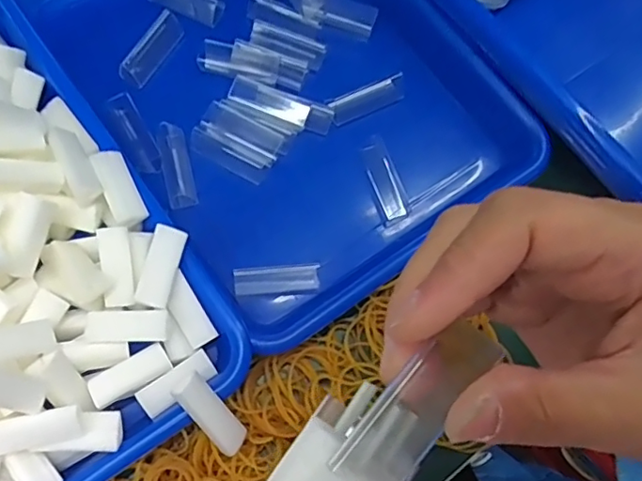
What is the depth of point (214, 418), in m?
0.296
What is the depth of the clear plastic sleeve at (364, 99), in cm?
39.3
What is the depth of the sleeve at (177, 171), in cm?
37.3
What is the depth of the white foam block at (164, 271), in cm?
32.0
